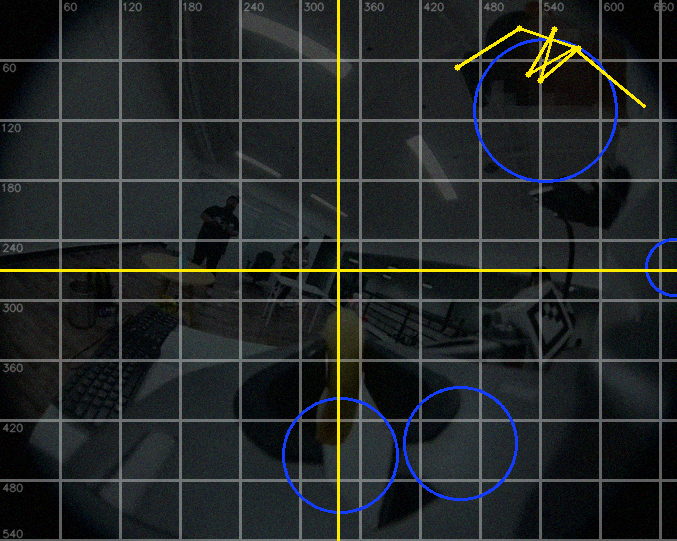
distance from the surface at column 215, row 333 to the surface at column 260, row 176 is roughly 4.52 m
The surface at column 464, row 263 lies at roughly 2.57 m from the camera.
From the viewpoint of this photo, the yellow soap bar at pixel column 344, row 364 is 0.09 m away.
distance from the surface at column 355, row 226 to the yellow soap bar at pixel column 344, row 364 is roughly 5.92 m
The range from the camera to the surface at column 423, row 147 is 1.46 m.
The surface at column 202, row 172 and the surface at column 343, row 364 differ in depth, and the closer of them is the surface at column 343, row 364.
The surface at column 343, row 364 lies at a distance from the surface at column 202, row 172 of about 5.56 m.
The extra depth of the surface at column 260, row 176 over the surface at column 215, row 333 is 2.80 m.
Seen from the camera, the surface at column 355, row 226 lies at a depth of 5.80 m.
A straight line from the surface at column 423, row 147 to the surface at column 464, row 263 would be 2.27 m long.
